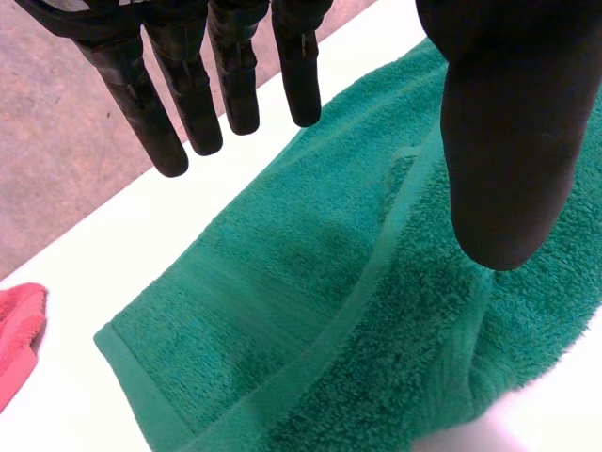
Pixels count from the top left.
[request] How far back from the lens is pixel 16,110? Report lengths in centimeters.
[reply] 50.3cm
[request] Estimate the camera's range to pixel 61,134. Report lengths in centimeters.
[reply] 54.0cm
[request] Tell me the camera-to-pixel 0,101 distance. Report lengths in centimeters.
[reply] 49.1cm
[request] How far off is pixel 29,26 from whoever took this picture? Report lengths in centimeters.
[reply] 47.9cm
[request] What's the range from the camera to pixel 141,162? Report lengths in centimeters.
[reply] 61.1cm
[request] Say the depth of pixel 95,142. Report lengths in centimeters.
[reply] 56.8cm
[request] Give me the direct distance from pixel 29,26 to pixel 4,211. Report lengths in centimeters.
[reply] 25.8cm
